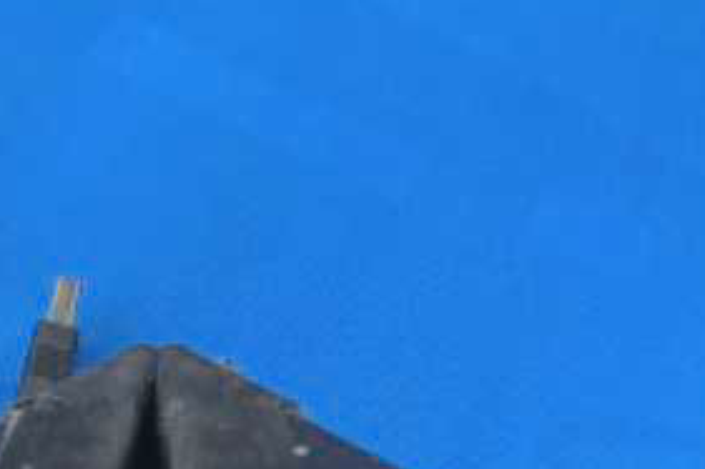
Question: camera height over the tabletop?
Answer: Around 8.8in

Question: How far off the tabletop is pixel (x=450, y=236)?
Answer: Around 0.0in

